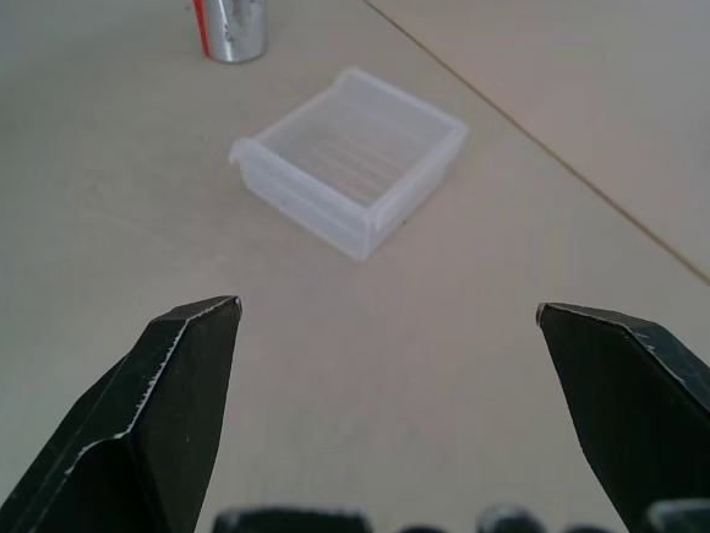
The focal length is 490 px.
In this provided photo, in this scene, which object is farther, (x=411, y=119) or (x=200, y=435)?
(x=411, y=119)

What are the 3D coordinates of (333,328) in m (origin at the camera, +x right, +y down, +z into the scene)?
(-0.011, 0.033, 0.253)

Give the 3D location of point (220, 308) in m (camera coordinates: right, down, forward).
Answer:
(-0.026, 0.008, 0.092)

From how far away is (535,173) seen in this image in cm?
33.7

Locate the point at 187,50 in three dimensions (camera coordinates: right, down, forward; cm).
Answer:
(-13.5, -17.4, 38.6)

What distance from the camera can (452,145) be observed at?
0.290 meters

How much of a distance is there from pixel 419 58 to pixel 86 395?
16.12 inches

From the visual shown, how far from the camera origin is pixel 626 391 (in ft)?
0.244

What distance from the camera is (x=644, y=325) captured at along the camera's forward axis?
0.076 meters

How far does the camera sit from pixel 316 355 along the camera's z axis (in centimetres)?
24.2

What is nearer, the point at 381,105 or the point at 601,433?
the point at 601,433

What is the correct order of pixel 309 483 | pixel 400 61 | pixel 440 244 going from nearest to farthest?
1. pixel 309 483
2. pixel 440 244
3. pixel 400 61

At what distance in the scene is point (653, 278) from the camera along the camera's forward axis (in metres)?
0.291

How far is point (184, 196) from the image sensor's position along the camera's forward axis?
29.8cm

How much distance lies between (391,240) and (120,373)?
0.768ft

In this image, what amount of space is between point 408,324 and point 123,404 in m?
0.206

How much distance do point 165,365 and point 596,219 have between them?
1.025 feet

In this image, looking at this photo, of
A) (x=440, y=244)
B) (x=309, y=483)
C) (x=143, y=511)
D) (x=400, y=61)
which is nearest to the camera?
(x=143, y=511)

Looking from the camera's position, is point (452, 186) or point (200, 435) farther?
point (452, 186)

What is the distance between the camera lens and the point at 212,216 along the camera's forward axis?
0.954 ft

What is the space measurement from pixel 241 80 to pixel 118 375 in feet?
1.142

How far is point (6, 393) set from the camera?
0.218 m

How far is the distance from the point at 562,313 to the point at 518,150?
11.15 inches
